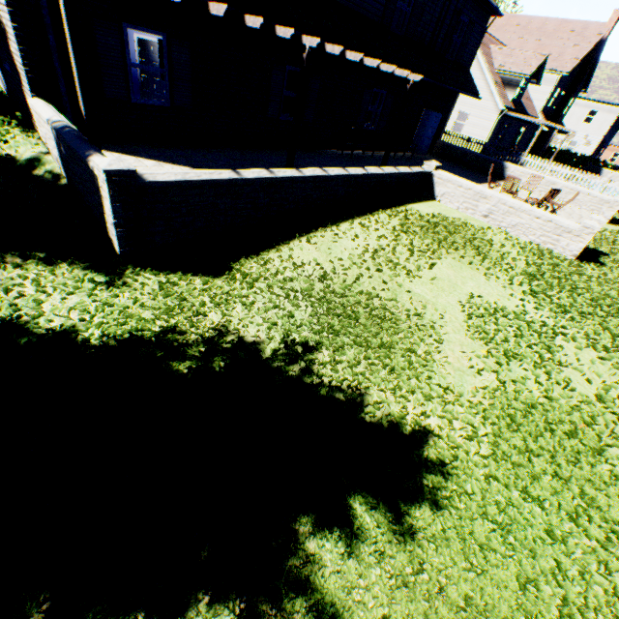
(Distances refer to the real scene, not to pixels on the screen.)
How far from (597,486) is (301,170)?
7.05 metres

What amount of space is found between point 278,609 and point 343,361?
2690 millimetres

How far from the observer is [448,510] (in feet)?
10.5

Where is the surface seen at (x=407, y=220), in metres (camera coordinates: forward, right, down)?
(8.73, 2.77, -2.52)

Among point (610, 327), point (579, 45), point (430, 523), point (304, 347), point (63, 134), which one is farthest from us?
point (579, 45)

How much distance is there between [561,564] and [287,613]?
260 cm

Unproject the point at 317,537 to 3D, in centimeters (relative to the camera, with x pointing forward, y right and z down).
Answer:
(292, 8, 215)

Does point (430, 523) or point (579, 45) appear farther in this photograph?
point (579, 45)

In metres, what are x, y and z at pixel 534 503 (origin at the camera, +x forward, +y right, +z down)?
(3.31, 2.40, 2.07)

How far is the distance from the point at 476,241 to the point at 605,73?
178ft

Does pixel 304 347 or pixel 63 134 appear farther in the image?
pixel 63 134

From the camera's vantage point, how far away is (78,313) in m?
4.49

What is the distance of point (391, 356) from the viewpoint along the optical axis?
15.5 feet

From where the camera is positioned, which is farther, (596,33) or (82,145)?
(596,33)

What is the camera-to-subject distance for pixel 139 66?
7.86 metres

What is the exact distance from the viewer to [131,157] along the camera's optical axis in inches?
304

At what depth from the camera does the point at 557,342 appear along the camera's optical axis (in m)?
5.52

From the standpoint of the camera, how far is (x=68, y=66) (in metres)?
7.04

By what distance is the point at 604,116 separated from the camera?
127 ft

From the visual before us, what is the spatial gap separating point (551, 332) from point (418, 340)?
109 inches

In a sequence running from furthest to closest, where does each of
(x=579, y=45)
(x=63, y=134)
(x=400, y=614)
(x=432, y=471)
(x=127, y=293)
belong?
(x=579, y=45), (x=63, y=134), (x=127, y=293), (x=432, y=471), (x=400, y=614)

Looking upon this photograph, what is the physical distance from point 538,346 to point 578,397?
98 cm

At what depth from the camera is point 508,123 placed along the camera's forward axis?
25.5 metres
